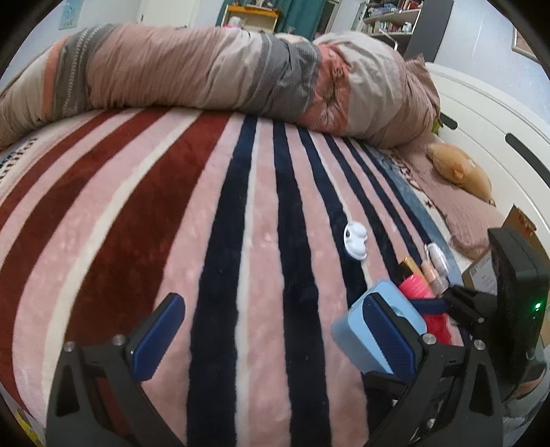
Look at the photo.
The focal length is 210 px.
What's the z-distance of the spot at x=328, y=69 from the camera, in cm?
around 40.0 cm

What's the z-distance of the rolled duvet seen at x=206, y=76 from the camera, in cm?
around 35.2 cm

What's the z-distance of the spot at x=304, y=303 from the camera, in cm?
around 17.8 cm

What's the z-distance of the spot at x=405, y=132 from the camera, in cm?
around 51.7 cm

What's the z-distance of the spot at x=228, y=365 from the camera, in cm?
around 12.5 cm

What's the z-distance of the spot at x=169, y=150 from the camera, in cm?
around 28.5 cm

